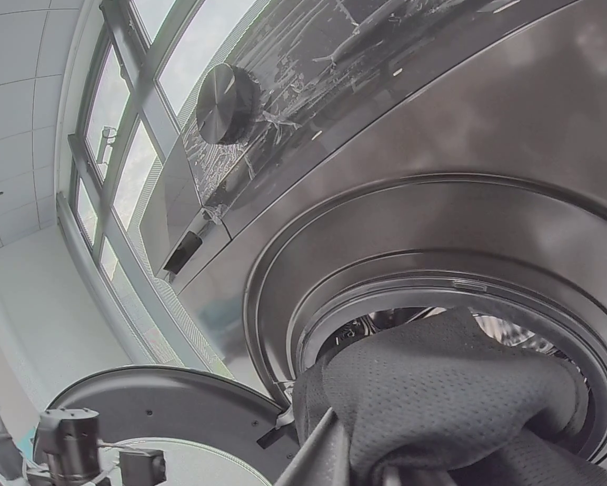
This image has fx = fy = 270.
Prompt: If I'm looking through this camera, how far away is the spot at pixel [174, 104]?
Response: Approx. 1.45 metres.

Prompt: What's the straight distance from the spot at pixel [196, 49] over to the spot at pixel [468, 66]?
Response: Approx. 1.57 metres.

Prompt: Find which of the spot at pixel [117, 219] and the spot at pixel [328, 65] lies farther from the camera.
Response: The spot at pixel [117, 219].

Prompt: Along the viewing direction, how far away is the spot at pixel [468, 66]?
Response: Approx. 0.10 metres.

